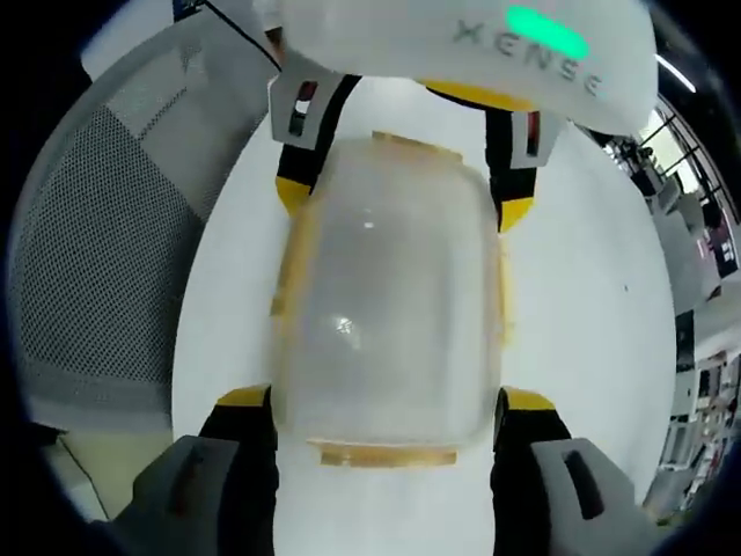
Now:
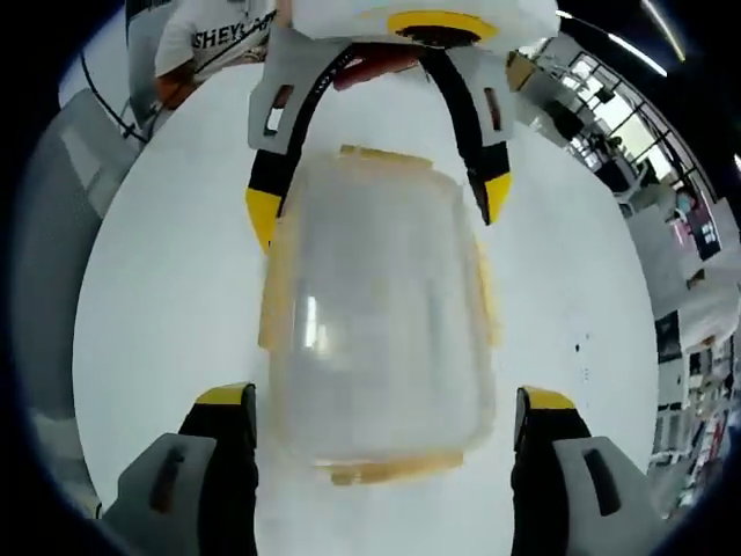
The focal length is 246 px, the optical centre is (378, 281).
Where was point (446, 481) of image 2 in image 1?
[572, 352]
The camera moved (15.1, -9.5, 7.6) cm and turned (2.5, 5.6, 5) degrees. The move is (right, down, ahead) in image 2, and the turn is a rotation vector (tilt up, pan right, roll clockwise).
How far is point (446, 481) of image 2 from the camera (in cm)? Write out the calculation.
In image 1: (572, 352)
Lens distortion: too large to triangulate
Depth: about 14.9 cm
